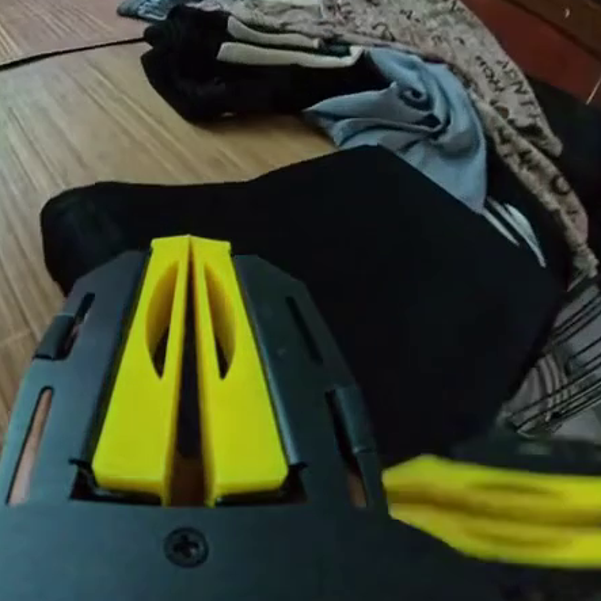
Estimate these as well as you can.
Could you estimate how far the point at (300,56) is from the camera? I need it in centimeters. Its depth is about 46.4 centimeters.
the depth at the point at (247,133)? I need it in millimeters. Depth: 439 millimeters.
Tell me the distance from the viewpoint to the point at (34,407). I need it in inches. Approximately 2.4 inches.
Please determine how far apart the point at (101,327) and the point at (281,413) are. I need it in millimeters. Estimated: 45 millimeters.
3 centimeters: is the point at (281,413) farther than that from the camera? Yes
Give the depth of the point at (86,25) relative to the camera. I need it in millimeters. It's 528 millimeters away.
